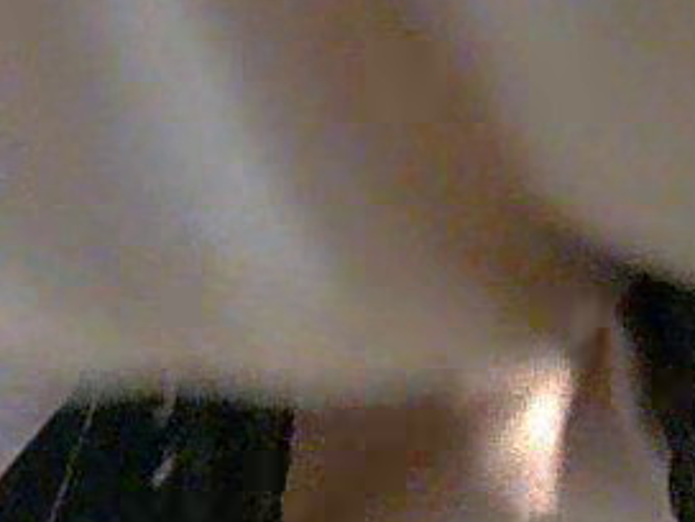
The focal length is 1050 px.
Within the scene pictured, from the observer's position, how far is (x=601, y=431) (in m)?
0.090

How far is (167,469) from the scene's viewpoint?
7.0cm

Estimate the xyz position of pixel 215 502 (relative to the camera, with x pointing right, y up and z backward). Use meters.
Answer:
(-0.009, -0.016, -0.071)

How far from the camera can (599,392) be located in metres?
0.087

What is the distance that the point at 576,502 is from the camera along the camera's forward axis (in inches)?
3.74

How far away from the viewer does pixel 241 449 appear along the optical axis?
7.7cm

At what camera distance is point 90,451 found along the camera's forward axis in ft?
0.237

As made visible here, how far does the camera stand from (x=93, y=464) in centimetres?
7.1

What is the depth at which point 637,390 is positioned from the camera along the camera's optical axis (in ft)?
0.279

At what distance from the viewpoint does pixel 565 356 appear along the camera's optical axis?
0.279 feet

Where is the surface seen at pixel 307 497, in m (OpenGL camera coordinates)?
(-0.003, -0.020, -0.092)

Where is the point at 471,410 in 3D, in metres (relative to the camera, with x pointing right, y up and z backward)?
(0.010, -0.012, -0.088)
